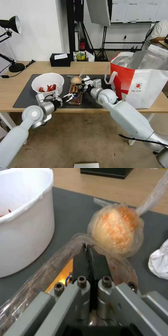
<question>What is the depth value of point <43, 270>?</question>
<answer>Roughly 20.5 cm.</answer>
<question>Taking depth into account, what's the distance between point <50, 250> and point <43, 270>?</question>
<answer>Best guess: 4.5 cm.</answer>
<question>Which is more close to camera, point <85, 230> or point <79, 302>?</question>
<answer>Point <79, 302>, it seems.</answer>
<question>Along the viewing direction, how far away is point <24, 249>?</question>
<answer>Maybe 18.5 cm.</answer>
